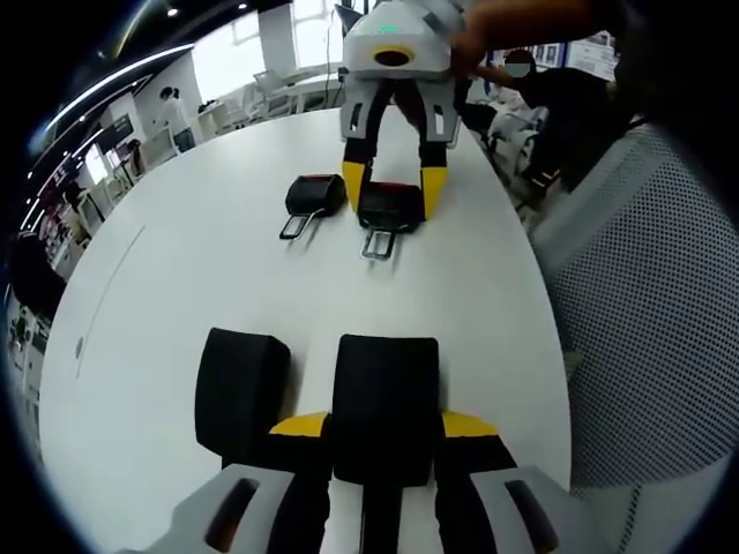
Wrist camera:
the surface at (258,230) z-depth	21.9 cm
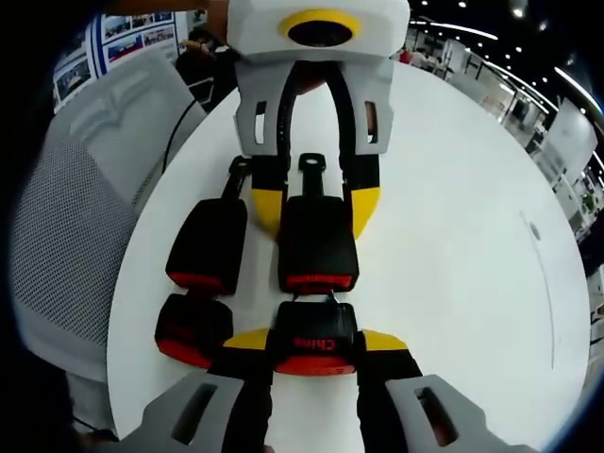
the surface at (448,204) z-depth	20.6 cm
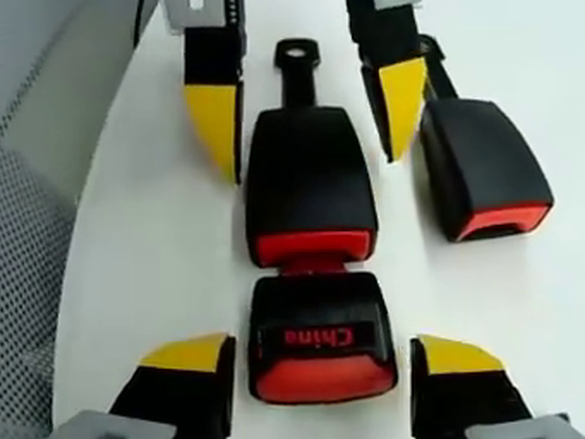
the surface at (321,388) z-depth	11.7 cm
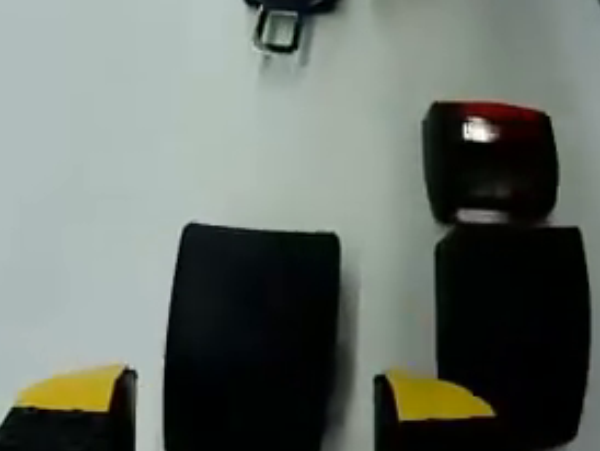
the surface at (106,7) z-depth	22.3 cm
